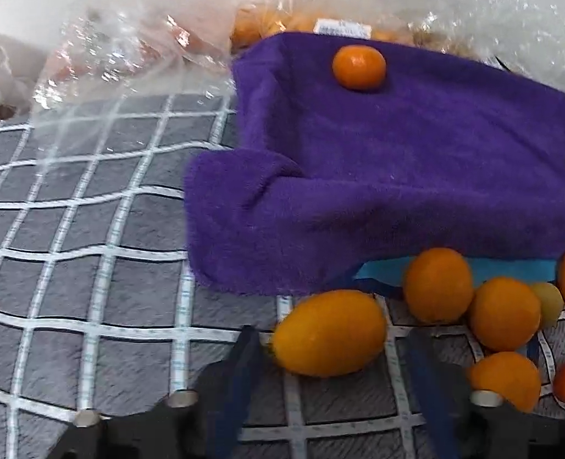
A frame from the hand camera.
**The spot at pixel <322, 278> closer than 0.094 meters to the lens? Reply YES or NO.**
NO.

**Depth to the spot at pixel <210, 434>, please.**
Roughly 6.5 centimeters.

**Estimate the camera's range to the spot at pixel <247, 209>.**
Around 12.7 centimeters.

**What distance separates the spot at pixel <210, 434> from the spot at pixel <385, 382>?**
Best guess: 7.6 centimeters.

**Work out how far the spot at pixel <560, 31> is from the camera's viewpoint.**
28.4 centimeters or so.

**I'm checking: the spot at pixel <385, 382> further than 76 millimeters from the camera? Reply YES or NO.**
YES.

